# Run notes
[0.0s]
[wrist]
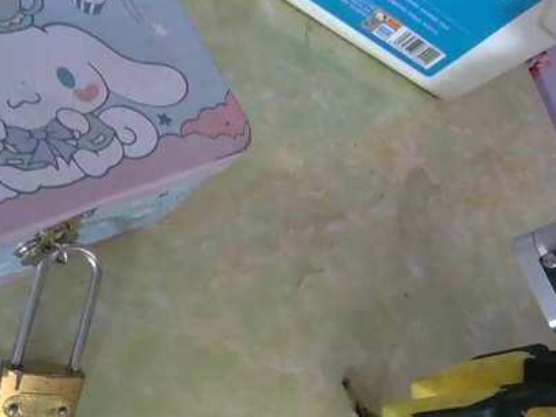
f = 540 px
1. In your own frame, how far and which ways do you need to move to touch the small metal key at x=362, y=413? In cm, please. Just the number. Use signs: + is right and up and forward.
(6.2, -15.6, 14.0)
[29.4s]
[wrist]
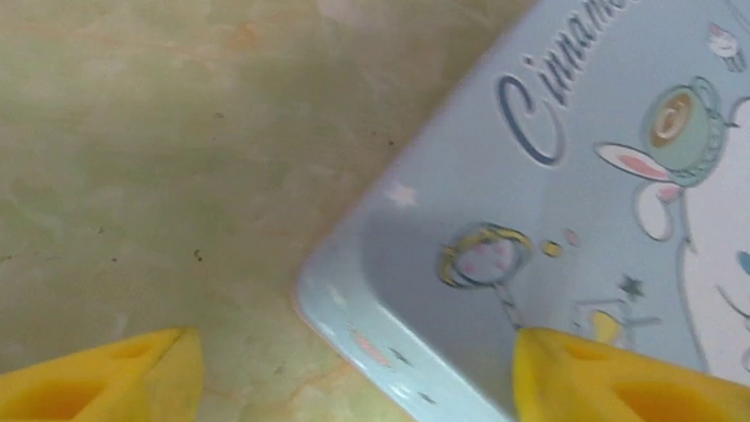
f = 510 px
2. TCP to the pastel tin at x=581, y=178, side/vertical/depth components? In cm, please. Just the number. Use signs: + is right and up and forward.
(5.3, 1.2, 3.3)
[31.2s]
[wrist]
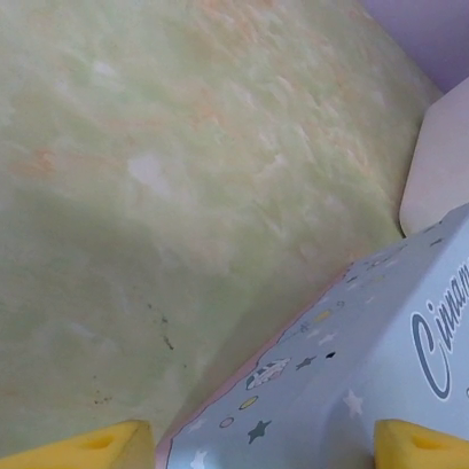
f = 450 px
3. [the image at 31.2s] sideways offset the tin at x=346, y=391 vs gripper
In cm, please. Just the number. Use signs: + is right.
1.8
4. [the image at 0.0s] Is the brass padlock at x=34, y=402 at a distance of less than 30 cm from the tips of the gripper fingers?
yep
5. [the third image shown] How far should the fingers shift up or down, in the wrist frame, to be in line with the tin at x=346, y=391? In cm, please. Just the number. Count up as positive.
0.5
